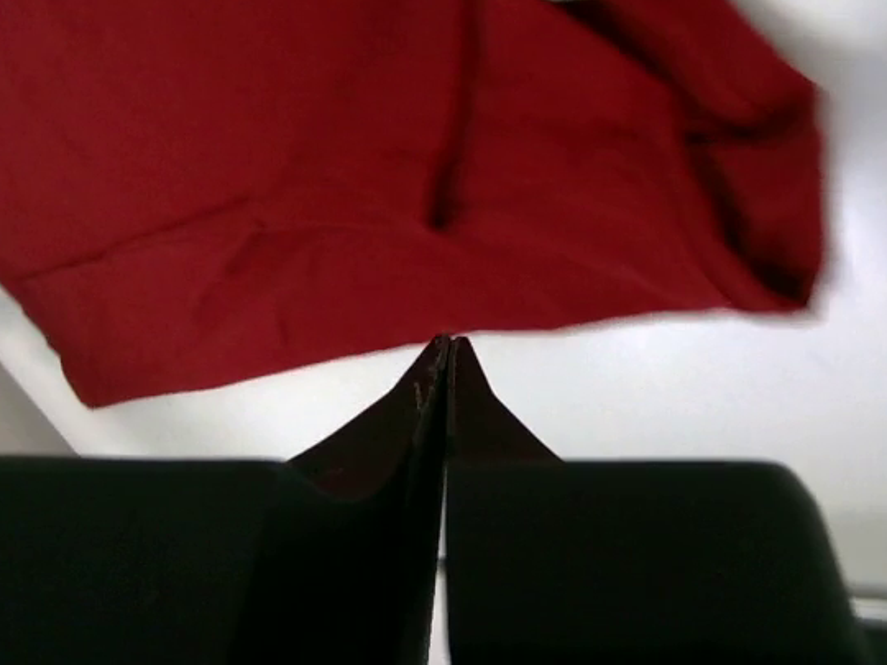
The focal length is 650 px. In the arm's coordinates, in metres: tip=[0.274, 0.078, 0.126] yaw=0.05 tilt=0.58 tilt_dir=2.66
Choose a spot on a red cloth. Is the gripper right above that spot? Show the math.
Red cloth: pixel (266, 123)
Where the gripper would land: (617, 167)
Error right in the image ≈ -0.165 m
Error up in the image ≈ -0.013 m (measured in the arm's xy plane; from this camera angle, the point appears above the landing spot)
Image right, in the arm's axes = (cos(yaw), sin(yaw)) = (cos(0.05), sin(0.05)) = (0.999, 0.050)
Image up, in the arm's axes = (-sin(yaw), cos(yaw)) = (-0.050, 0.999)
Move = error right × image right + error up × image up = -0.165 × (0.999, 0.050) + (-0.013) × (-0.050, 0.999) = (-0.164, -0.021) m
New position = tip + move = (0.274, 0.078) + (-0.164, -0.021) = (0.110, 0.057) m
Length of the move = √((-0.164)² + (-0.021)²) = 0.165 m
Lined up (within 0.02 m)? 0.165 ≥ 0.02, so no
